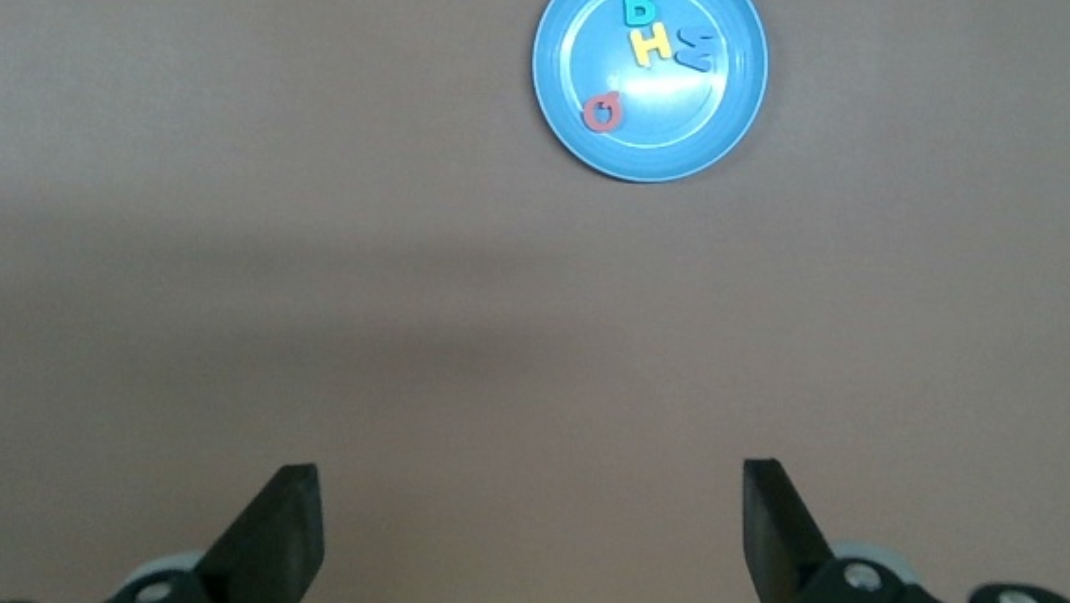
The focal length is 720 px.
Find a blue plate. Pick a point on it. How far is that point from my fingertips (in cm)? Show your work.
Where the fingertips would meet: pixel (533, 470), depth ≈ 16.4 cm
Blue plate: pixel (648, 62), depth ≈ 61.9 cm
Forward = object depth - fingertip depth = 61.9 - 16.4 = 45.5 cm
Right of the fingertips ≈ 6.9 cm
Down from the fingertips ≈ -18.6 cm
Distance = √(forward² + right² + down²) = √(45.5² + 6.9² + (-18.6)²) = 49.6 cm
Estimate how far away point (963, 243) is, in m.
0.633
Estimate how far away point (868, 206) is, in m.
0.632
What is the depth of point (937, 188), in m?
0.630
